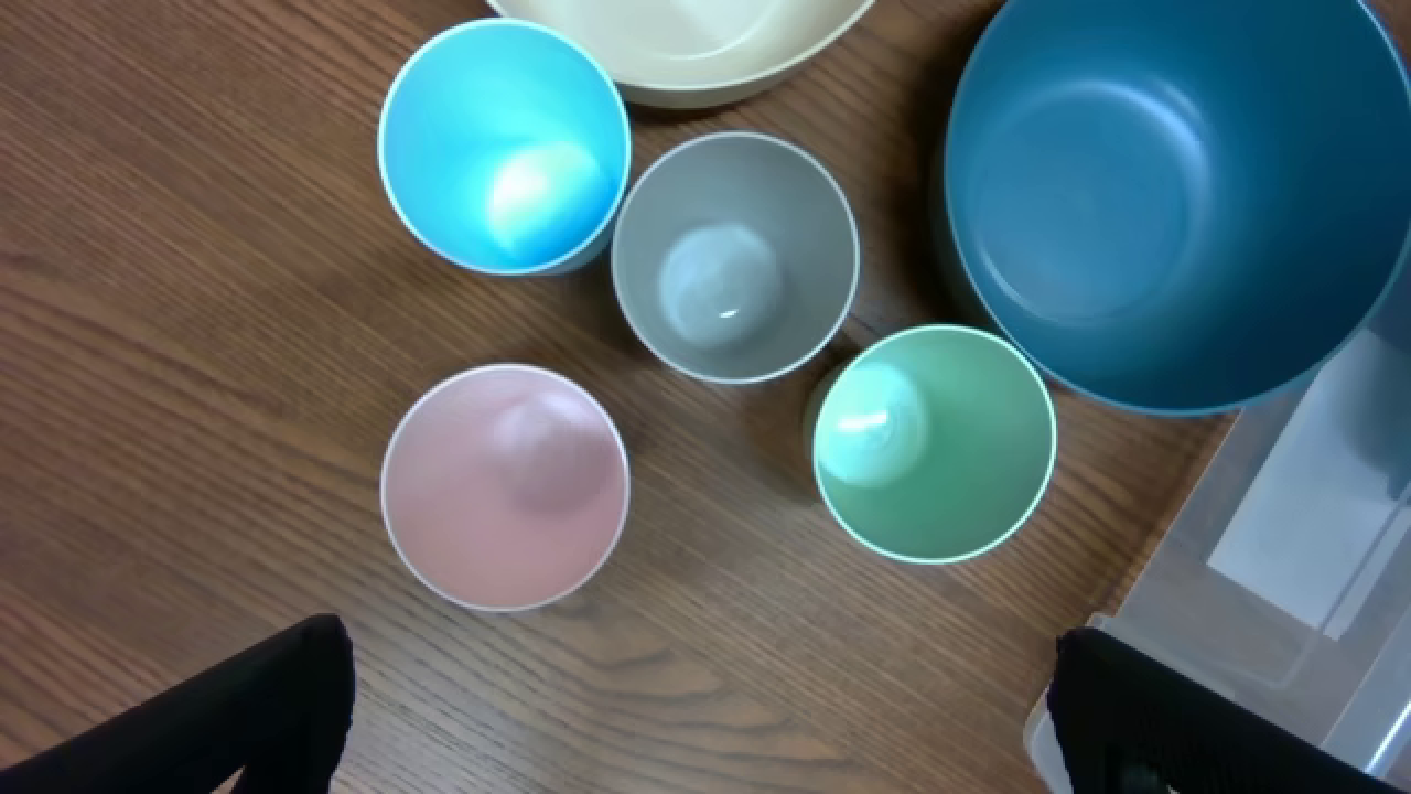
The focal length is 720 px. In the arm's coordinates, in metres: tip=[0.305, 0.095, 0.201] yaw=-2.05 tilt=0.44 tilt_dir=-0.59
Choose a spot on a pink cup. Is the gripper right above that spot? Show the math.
Pink cup: at (503, 486)
Going straight down, the gripper lands at: (681, 467)
Error right in the image ≈ -0.073 m
Error up in the image ≈ -0.007 m
Image right, in the arm's axes = (cos(yaw), sin(yaw)) = (cos(-2.05), sin(-2.05)) = (-0.461, -0.887)
Image up, in the arm's axes = (-sin(yaw), cos(yaw)) = (0.887, -0.461)
Move = error right × image right + error up × image up = -0.073 × (-0.461, -0.887) + (-0.007) × (0.887, -0.461) = (0.027, 0.068) m
Goal = tip + move = (0.305, 0.095) + (0.027, 0.068) = (0.332, 0.163) m
Distance to move = √(0.027² + 0.068²) = 0.073 m
Lined up (within 0.02 m)? 0.073 ≥ 0.02, so no
